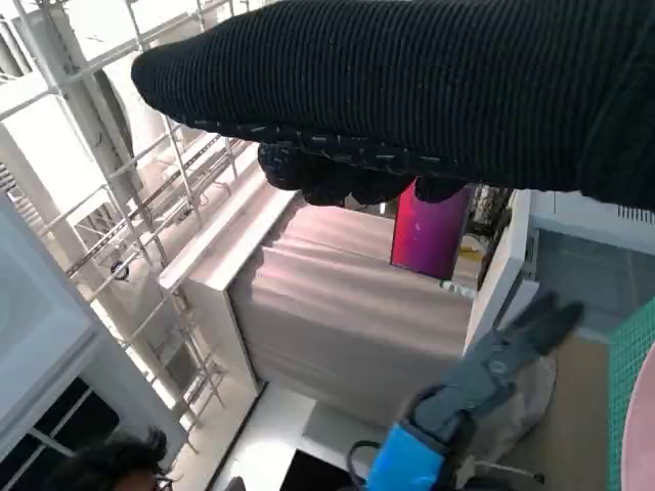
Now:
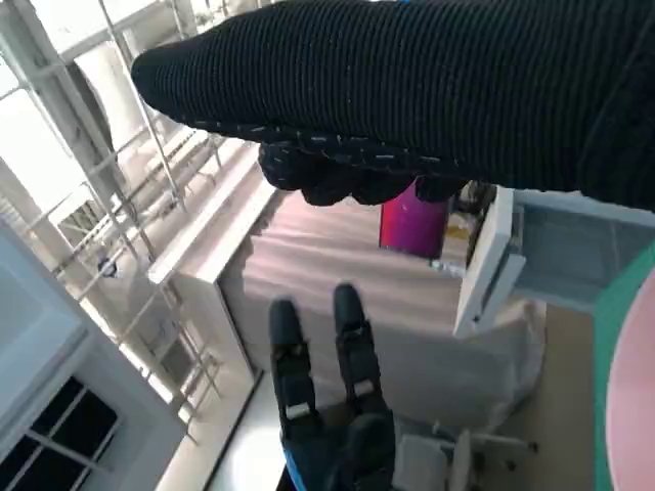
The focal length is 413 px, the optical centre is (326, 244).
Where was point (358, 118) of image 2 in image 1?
on the gripper
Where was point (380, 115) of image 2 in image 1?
on the gripper
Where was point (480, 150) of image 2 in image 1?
on the gripper
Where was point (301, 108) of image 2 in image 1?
on the gripper
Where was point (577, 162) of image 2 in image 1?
on the gripper
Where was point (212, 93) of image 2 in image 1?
on the gripper
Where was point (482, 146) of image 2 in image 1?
on the gripper
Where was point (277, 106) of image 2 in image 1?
on the gripper
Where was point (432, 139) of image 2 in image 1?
on the gripper
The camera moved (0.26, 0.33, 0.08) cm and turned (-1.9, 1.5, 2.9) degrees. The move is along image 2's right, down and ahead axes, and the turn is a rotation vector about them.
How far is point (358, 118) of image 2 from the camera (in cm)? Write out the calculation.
Same point in image 1: it moves with the camera, so can't triangulate
Depth ~ 6.4 cm
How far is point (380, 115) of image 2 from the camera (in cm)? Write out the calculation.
Same point in image 1: it moves with the camera, so can't triangulate
Depth ~ 6.3 cm
